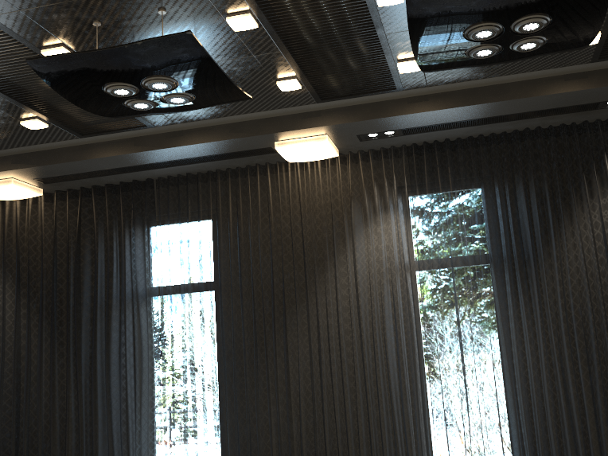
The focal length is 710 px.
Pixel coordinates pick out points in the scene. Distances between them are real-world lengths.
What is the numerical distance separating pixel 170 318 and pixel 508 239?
10.9 ft

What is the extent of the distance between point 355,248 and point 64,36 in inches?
126

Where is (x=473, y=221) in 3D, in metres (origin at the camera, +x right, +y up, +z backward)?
(1.58, 0.06, -6.53)

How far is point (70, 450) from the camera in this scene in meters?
7.05

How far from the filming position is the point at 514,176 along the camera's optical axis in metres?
6.52

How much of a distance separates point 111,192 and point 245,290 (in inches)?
71.8

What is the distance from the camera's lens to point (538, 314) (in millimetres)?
6130

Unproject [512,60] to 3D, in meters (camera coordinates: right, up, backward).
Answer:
(1.35, 1.08, -4.52)

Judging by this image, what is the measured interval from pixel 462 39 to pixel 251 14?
4.40 ft

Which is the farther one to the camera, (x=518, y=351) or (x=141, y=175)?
(x=141, y=175)

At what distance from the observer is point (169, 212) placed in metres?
7.23

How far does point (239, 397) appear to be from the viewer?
6.74 meters

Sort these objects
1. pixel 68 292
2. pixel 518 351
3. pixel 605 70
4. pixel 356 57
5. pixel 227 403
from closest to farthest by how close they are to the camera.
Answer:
pixel 356 57
pixel 605 70
pixel 518 351
pixel 227 403
pixel 68 292

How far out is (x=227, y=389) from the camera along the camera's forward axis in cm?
672

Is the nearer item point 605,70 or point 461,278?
point 605,70

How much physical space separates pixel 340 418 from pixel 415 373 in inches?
31.8

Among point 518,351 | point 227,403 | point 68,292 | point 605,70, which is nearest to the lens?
point 605,70

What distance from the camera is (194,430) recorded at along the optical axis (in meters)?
6.72

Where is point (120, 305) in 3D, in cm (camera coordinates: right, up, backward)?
(-187, -79, -730)

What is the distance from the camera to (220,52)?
499cm

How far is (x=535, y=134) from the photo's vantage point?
6.49 m

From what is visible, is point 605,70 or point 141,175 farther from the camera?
point 141,175

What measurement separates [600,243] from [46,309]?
548 centimetres
